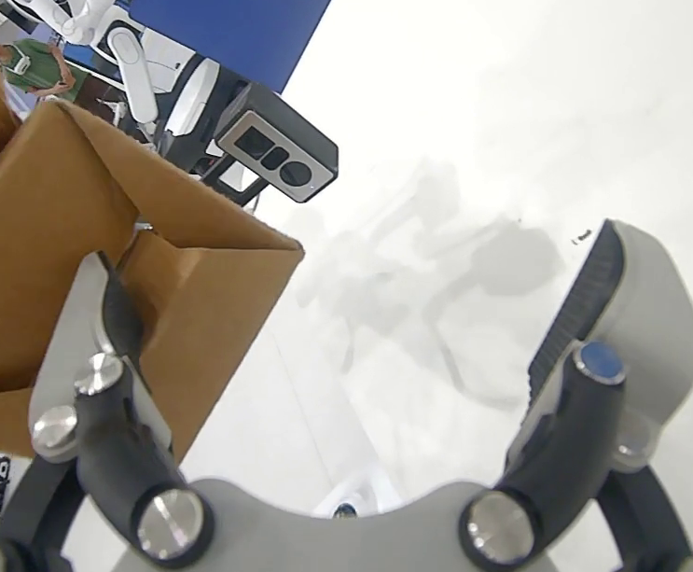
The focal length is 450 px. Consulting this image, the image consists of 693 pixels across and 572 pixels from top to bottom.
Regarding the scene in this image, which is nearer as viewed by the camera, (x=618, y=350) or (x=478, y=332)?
(x=618, y=350)

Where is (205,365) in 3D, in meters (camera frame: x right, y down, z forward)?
(-0.041, 0.024, 0.140)

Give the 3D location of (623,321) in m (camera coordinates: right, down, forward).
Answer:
(0.048, 0.006, 0.079)

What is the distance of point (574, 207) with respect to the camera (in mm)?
268

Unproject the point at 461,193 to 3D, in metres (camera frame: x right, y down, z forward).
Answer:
(0.090, -0.069, 0.332)

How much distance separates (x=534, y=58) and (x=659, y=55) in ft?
0.269

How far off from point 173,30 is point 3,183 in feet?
4.529

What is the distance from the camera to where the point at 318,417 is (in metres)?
1.405

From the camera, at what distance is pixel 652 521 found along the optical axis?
0.254ft

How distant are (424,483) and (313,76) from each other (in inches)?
18.26

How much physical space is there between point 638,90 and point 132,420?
0.301 meters

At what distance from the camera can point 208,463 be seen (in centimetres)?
186.0

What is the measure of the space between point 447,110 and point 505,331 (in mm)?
187

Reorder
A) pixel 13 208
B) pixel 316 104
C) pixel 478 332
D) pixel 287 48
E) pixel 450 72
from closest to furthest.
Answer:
1. pixel 13 208
2. pixel 478 332
3. pixel 450 72
4. pixel 316 104
5. pixel 287 48

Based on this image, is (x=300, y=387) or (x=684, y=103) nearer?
(x=684, y=103)

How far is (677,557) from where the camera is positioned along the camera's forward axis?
0.235 ft

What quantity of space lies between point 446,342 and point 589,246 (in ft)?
0.360

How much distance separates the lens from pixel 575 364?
7.4 centimetres

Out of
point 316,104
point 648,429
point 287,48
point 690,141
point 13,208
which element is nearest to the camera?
point 648,429

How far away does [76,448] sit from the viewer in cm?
7.9

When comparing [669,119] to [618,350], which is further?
[669,119]

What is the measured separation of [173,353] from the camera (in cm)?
13.2

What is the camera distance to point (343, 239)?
16.83 inches
